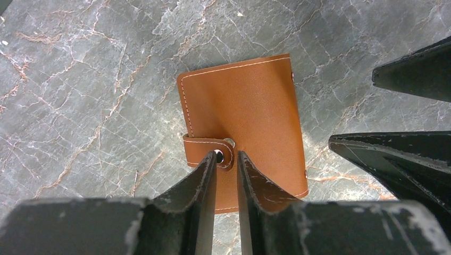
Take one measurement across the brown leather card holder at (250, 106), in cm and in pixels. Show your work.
Actual size ≈ 8.2 cm
Opposite edges: (184, 144), (300, 126)
Size in the image = √((300 − 184)² + (144 − 126)²) = 117 px
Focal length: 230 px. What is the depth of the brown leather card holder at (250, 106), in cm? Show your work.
Distance from the camera = focal length × actual size ÷ size in the image = 230 × 8.2 ÷ 117 = 16.1 cm
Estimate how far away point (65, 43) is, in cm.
16.1
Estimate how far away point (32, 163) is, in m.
0.180
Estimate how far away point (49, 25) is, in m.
0.158
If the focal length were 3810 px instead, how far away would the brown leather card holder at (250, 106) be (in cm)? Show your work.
Distance from the camera = focal length × actual size ÷ size in the image = 3810 × 8.2 ÷ 117 = 267.0 cm
